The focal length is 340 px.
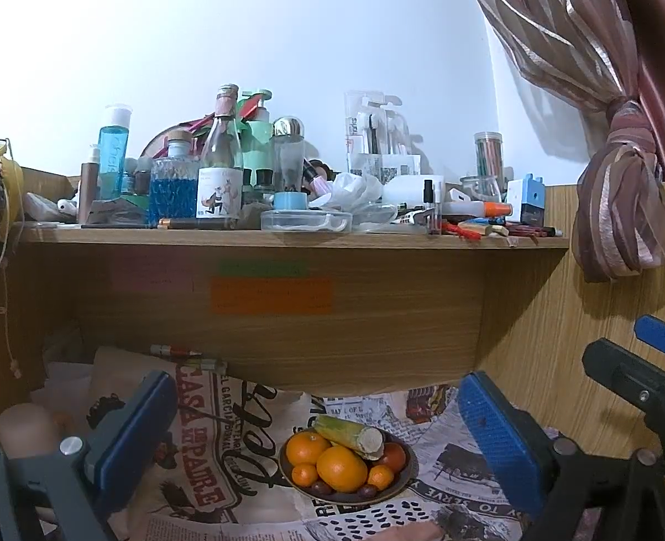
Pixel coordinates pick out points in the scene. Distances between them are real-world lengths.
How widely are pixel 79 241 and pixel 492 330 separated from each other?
685 mm

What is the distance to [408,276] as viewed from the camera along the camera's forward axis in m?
0.612

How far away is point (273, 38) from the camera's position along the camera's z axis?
508mm

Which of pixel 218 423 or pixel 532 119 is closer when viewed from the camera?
pixel 218 423

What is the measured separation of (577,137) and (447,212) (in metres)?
0.294

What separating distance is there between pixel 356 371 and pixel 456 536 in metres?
0.363

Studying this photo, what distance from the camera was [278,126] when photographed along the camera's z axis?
0.425 m

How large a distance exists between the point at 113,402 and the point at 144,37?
620 millimetres

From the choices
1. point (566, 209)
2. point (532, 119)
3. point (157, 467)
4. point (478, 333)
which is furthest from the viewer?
point (478, 333)

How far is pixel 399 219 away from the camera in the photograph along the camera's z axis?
1.212 ft

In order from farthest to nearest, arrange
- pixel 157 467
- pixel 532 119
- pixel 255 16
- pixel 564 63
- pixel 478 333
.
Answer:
1. pixel 478 333
2. pixel 532 119
3. pixel 255 16
4. pixel 157 467
5. pixel 564 63

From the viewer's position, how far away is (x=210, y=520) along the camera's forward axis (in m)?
0.308

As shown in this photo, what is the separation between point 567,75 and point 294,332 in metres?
0.589

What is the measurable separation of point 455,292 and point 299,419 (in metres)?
0.378

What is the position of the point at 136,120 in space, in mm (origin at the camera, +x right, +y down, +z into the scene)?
(-334, -260, 473)

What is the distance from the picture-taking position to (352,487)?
1.199ft

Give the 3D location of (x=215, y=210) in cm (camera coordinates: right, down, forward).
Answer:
(-12.4, -6.4, 34.2)

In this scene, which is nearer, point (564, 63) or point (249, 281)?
point (564, 63)

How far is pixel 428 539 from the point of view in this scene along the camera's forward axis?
292 mm

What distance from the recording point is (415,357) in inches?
25.16

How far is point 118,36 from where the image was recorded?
431 millimetres

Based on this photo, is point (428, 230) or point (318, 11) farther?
point (318, 11)

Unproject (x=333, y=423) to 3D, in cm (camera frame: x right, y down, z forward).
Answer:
(0.3, 20.8, 43.1)
